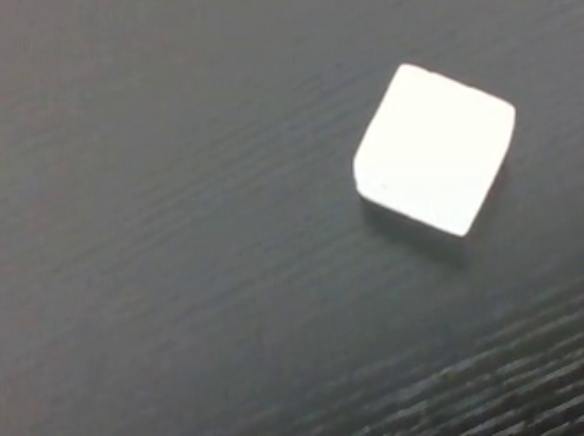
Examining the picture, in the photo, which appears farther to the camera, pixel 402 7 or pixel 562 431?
pixel 402 7

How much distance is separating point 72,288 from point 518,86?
0.154 m

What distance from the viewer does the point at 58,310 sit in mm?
335

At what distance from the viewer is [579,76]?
0.336 m

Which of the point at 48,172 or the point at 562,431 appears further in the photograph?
the point at 48,172

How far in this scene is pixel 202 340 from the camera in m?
0.324

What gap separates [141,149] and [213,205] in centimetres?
3.3

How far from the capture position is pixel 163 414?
0.316 metres

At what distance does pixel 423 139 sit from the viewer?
0.310m

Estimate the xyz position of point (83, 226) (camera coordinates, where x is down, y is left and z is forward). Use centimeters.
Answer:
(0.3, 6.7, 34.6)

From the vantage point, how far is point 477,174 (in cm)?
30.6

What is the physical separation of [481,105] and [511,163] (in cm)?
2.8

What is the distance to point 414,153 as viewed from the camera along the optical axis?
309 mm

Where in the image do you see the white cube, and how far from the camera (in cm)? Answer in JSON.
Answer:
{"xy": [435, 149], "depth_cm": 30.9}

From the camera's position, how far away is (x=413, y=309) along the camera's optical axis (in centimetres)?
31.6

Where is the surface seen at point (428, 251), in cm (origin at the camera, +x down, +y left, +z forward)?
(1.0, -4.2, 32.2)

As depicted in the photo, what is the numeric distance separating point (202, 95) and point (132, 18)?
1.64 inches
